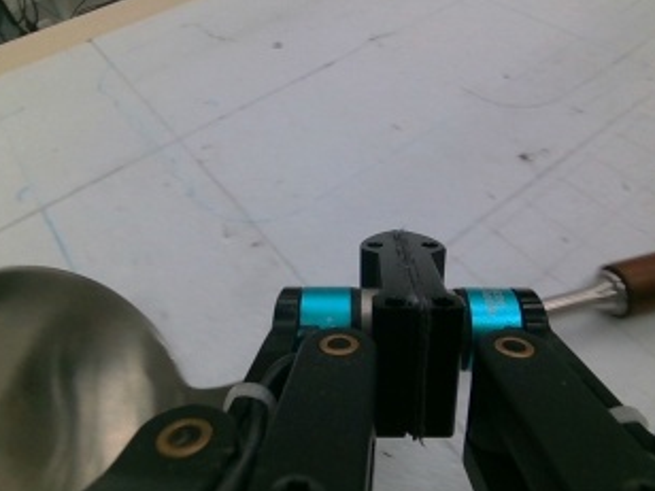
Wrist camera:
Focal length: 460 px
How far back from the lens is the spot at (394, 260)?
0.086 m
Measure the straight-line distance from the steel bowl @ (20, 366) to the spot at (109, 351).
0.022 m
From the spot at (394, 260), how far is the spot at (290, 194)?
0.111 m
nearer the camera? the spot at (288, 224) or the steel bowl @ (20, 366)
the steel bowl @ (20, 366)
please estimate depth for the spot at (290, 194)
0.191 m
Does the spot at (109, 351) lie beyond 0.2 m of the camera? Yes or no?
no
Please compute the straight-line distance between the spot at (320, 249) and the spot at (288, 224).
0.019 m
